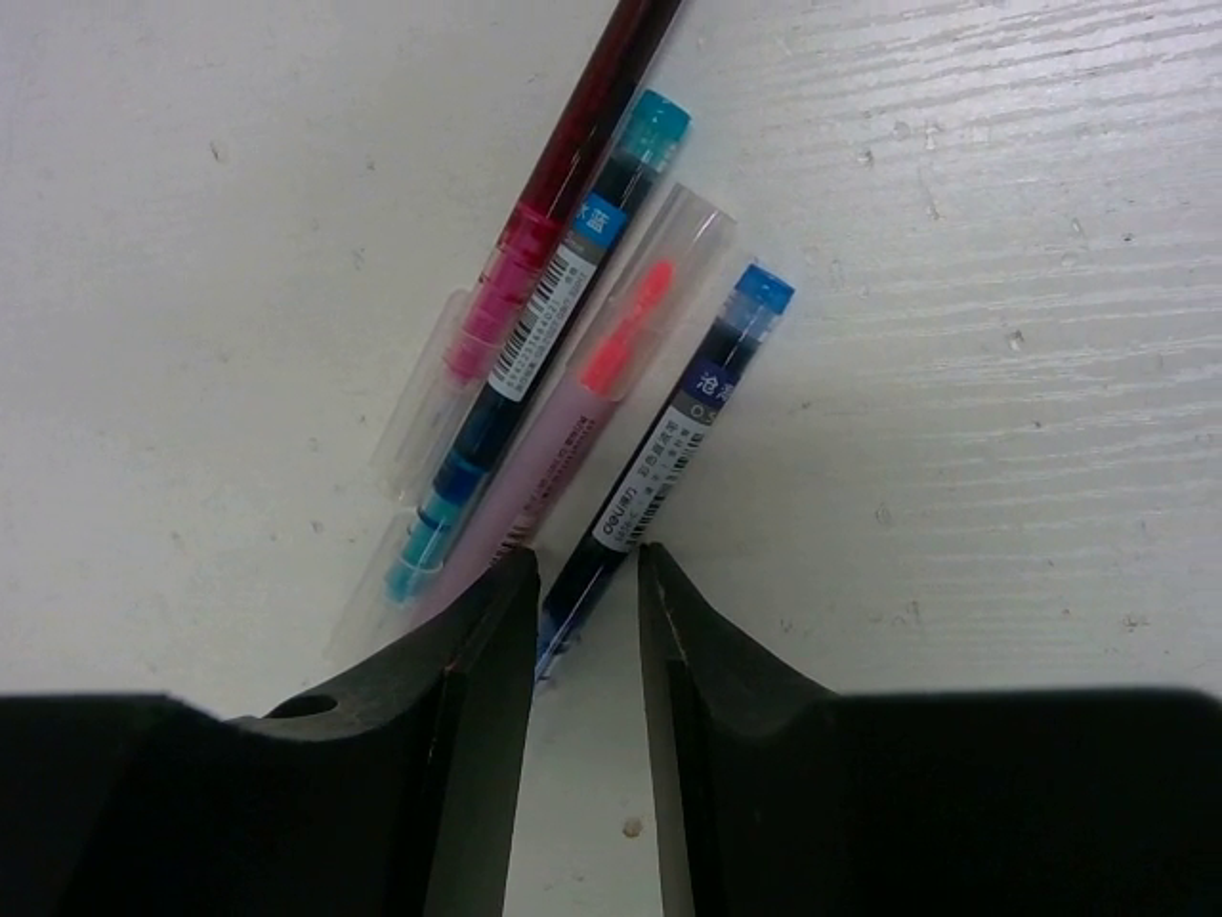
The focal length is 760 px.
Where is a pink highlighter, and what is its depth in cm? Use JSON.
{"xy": [684, 239], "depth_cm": 13.5}
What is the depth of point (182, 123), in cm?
16.2
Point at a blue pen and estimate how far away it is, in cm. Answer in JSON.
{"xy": [757, 304], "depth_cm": 13.2}
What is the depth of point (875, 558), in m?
0.14
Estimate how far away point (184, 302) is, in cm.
17.2
